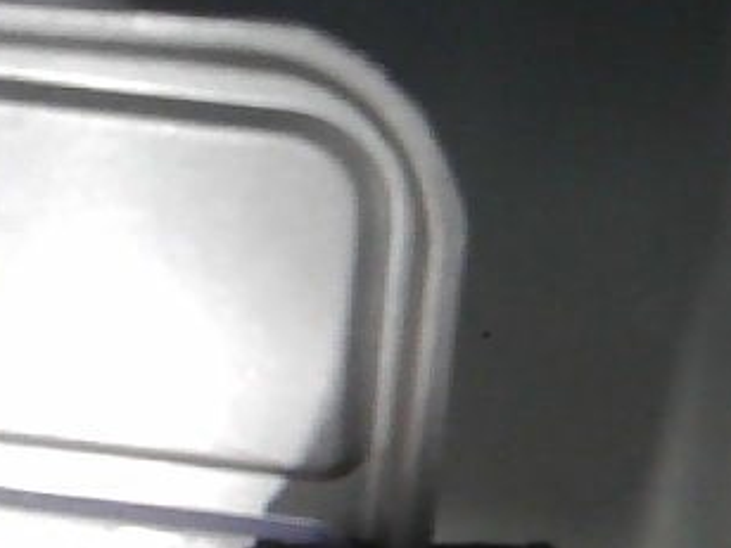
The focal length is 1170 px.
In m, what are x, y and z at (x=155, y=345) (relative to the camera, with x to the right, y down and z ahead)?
(-0.022, 0.008, 0.124)

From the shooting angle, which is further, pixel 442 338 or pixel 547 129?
pixel 547 129

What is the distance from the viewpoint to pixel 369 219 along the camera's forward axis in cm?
11.6

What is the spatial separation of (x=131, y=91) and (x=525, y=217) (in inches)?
6.05

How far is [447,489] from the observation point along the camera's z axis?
0.848ft

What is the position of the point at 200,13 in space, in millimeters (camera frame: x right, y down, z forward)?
(-38, -60, 271)

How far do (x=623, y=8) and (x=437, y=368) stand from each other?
16.2cm

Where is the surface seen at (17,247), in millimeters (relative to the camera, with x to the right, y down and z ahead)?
(-36, -3, 123)

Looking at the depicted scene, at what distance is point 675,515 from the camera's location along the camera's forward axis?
10.41 inches

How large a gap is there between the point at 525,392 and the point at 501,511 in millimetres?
29

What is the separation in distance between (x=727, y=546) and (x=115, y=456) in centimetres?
18.2

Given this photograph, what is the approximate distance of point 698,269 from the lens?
258 mm

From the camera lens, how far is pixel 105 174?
0.121m

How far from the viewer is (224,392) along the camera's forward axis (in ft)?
0.404

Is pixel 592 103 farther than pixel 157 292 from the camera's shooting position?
Yes

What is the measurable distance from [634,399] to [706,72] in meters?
0.073

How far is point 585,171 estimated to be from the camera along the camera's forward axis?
258 mm

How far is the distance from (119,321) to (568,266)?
0.496ft

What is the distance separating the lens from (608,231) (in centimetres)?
25.8

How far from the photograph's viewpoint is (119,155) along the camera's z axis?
0.121 metres
